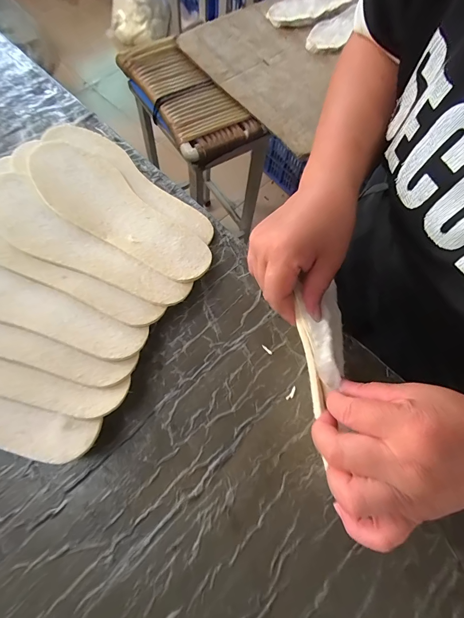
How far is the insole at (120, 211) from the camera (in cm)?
36.5
